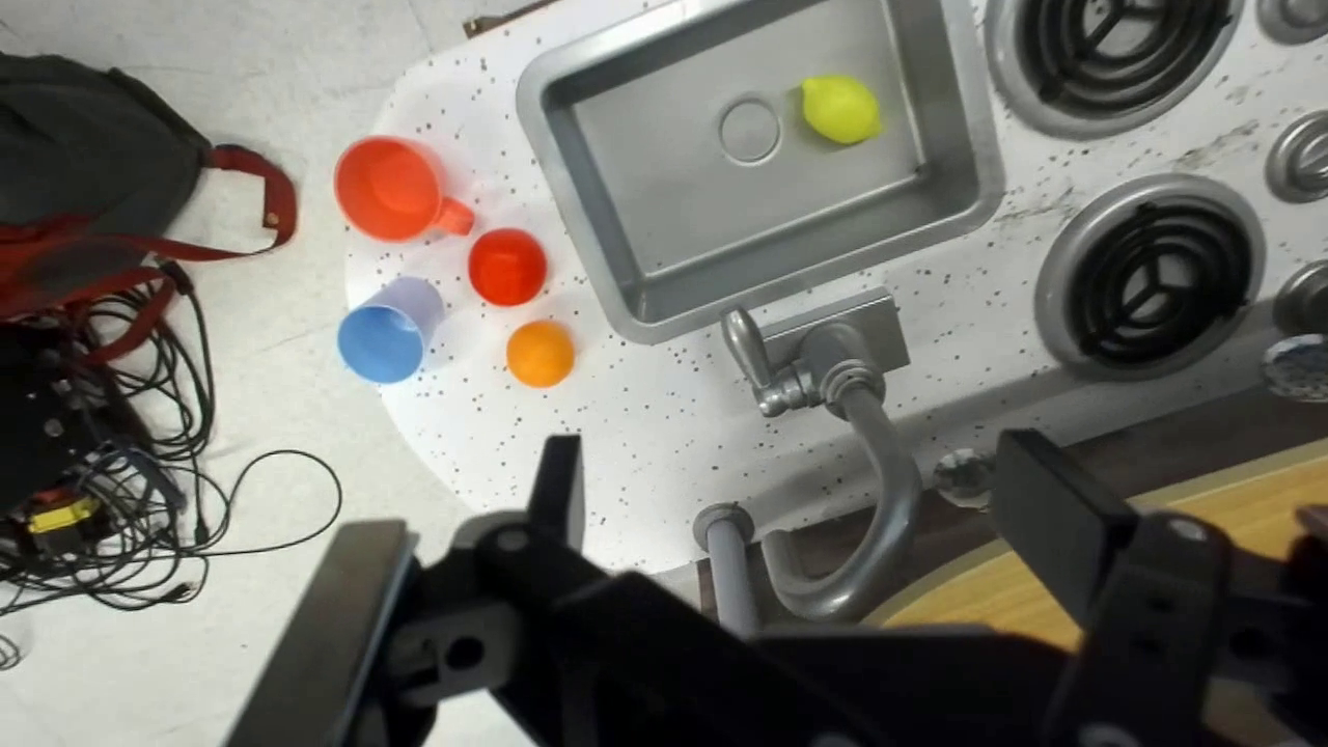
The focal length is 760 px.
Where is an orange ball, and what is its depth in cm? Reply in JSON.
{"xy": [542, 356], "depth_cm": 45.8}
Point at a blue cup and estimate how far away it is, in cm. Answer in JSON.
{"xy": [389, 325], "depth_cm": 41.9}
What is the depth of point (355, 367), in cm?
42.3
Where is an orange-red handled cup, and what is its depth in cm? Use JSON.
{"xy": [394, 200], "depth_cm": 44.7}
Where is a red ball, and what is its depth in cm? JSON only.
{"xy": [509, 266], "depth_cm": 43.3}
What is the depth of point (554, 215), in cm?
45.6
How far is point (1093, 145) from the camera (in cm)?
43.6
